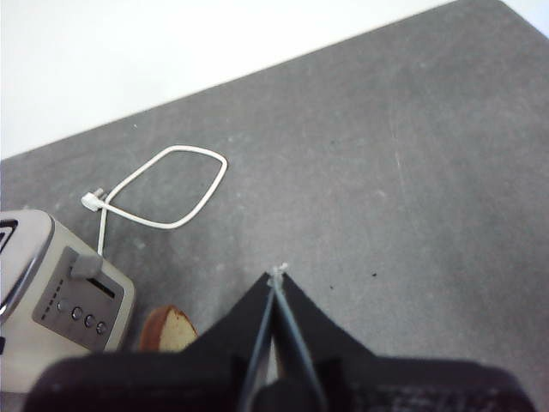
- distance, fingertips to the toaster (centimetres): 33.9
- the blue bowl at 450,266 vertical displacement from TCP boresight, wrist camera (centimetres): Not found
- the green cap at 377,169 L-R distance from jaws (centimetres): Not in this picture
